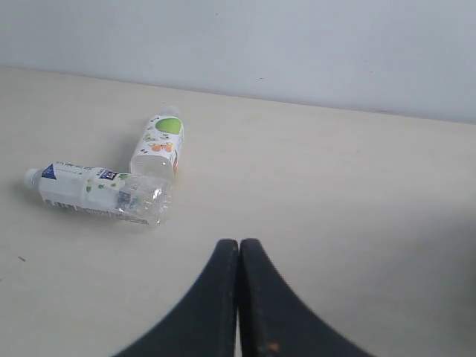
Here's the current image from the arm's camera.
- What is the longest dimension of the bottle located at (100,191) in mm?
= 214
- i need the depth for the bottle located at (100,191)
Give it in mm.
= 474
- Determine whether the bottle located at (100,191) is narrower than 36mm.
= no
